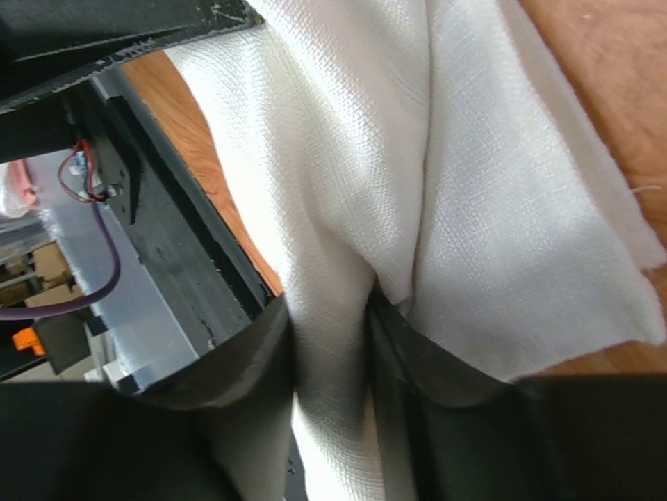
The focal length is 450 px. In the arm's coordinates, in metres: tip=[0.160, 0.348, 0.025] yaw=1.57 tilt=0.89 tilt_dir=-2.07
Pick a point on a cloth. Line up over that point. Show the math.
Cloth: pixel (422, 175)
Spot straight below the gripper: (365, 284)
Gap right in the image ≈ 0.025 m
Gap up in the image ≈ 0.048 m
Image right, in the arm's axes = (cos(yaw), sin(yaw)) = (cos(1.57), sin(1.57)) = (0.001, 1.000)
Image up, in the arm's axes = (-sin(yaw), cos(yaw)) = (-1.000, 0.001)
Move = gap right * image right + gap up * image up = 0.025 * (0.001, 1.000) + 0.048 * (-1.000, 0.001) = (-0.048, 0.025) m
New position = tip + move = (0.160, 0.348) + (-0.048, 0.025) = (0.112, 0.373) m
Distance to move = sqrt((-0.048)^2 + 0.025^2) = 0.054 m
Lined up already (within 0.02 m)? 0.054 >= 0.02, so no
